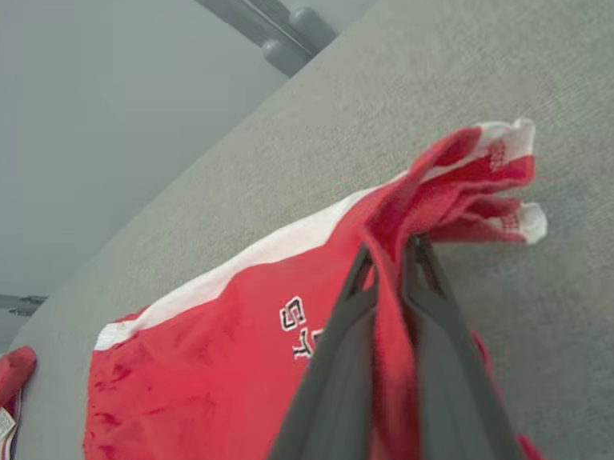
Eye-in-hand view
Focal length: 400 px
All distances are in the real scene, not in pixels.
<question>What distance separates the point at (447, 105) from the point at (455, 341)?</question>
<answer>0.180 m</answer>
<question>Roughly how far is the point at (542, 266) from the point at (399, 138) in the actual scene?</question>
<answer>0.112 m</answer>
<question>What's the range from the camera to the point at (570, 280)?</question>
<answer>0.150 m</answer>
